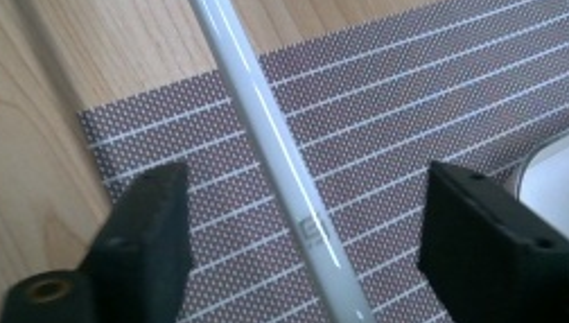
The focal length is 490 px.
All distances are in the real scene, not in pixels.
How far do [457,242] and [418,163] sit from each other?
0.109 meters

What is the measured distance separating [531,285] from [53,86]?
15.0 centimetres

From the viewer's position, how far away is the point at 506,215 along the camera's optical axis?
7.9 centimetres

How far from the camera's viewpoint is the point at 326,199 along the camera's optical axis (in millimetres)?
179

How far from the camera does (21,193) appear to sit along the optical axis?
15.0cm

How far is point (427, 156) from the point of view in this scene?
0.196 metres

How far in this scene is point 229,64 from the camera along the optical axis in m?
0.091

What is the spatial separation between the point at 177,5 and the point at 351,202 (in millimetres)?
97

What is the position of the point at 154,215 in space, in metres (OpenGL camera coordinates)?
(-0.021, -0.009, -0.078)

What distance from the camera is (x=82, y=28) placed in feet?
0.552

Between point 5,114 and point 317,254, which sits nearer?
point 317,254

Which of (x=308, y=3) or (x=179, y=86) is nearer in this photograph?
(x=179, y=86)

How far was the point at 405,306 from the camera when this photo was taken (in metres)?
0.179

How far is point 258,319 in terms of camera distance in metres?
0.162

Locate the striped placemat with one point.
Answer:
(464, 105)

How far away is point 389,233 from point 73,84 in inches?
4.87

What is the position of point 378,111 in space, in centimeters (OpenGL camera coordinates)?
(3.6, 1.9, -19.5)

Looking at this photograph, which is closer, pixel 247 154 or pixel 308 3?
pixel 247 154
